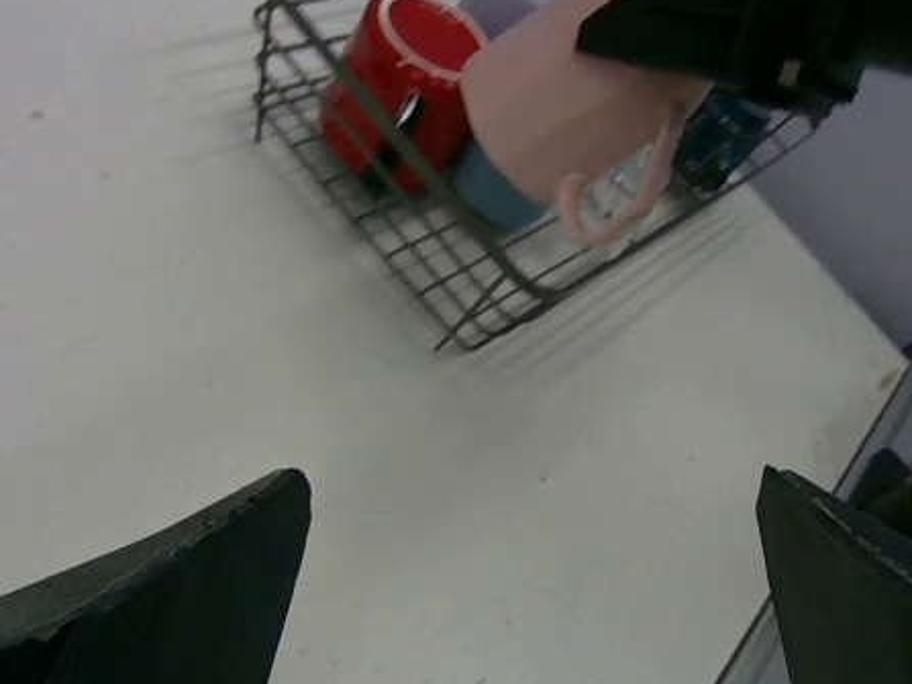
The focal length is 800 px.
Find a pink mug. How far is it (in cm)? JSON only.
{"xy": [562, 115], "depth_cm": 34.8}
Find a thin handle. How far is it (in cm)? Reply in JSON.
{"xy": [570, 186], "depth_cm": 36.7}
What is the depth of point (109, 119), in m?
0.447
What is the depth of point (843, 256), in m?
0.814
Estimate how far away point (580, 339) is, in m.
0.558
